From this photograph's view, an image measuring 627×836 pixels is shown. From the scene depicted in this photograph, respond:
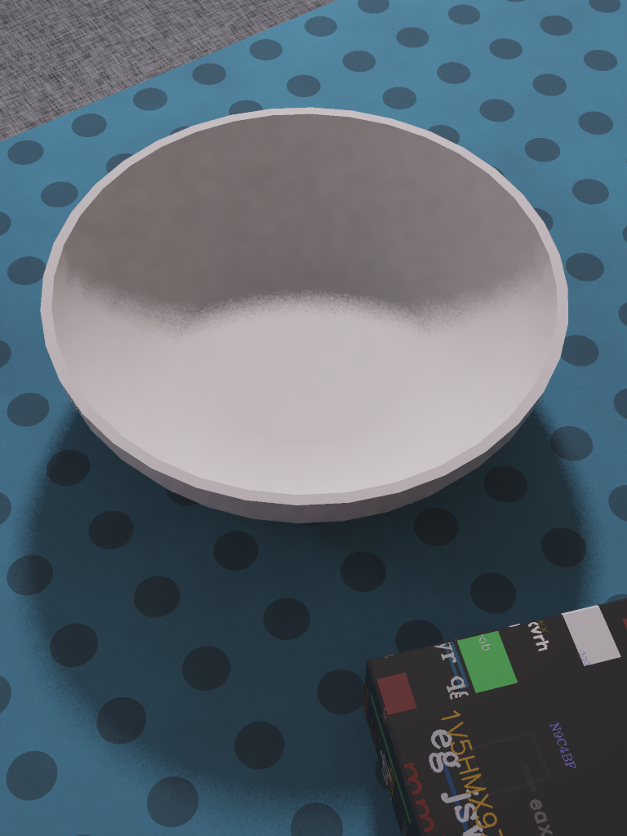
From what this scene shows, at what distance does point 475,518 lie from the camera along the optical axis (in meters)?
0.349

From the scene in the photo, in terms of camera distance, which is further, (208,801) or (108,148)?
(108,148)

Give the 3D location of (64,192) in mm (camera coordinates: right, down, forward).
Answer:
(-84, -76, 423)

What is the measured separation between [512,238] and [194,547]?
13.0 centimetres

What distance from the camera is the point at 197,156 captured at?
1.265 feet

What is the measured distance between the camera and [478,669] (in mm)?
292

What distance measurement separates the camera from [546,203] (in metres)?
0.422

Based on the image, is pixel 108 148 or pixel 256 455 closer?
pixel 256 455

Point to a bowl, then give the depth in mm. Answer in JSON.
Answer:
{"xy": [304, 313], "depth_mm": 388}

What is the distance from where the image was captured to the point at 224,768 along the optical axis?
0.307m

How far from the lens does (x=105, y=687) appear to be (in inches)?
12.56

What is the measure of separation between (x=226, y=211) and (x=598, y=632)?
179 mm

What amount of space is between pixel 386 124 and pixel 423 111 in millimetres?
71

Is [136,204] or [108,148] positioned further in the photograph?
[108,148]

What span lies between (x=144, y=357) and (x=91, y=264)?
31 millimetres

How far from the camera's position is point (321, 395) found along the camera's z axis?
1.210ft

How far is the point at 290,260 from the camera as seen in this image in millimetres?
398

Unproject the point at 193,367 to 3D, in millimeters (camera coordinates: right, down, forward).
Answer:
(-36, -15, 374)
